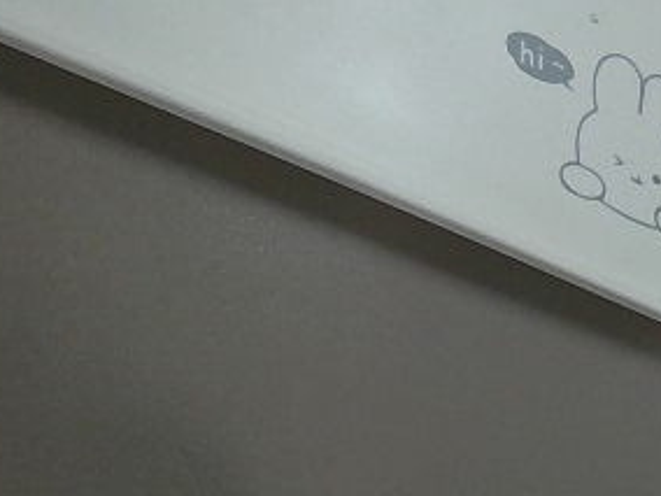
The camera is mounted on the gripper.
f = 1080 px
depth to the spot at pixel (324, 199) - 312 millimeters
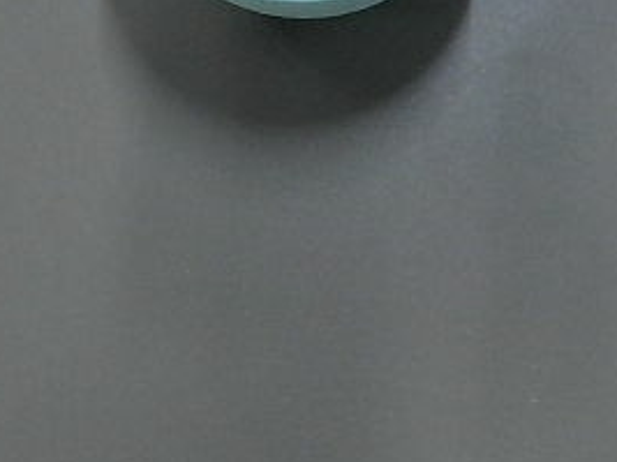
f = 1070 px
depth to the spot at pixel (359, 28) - 398 millimeters
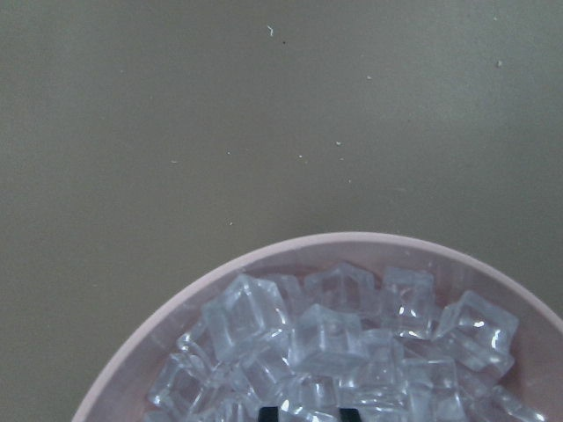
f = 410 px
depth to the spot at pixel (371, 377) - 162 millimeters
